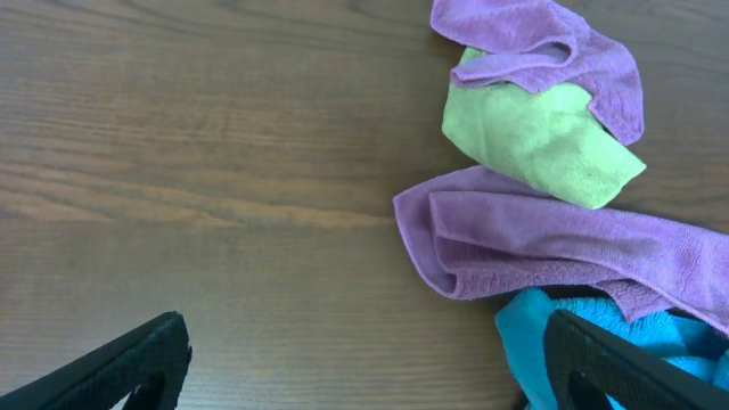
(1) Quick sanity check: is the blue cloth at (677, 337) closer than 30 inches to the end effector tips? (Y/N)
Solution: Y.
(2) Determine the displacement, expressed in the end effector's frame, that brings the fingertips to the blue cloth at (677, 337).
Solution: Right by 9.8 inches / down by 5.7 inches / forward by 5.9 inches.
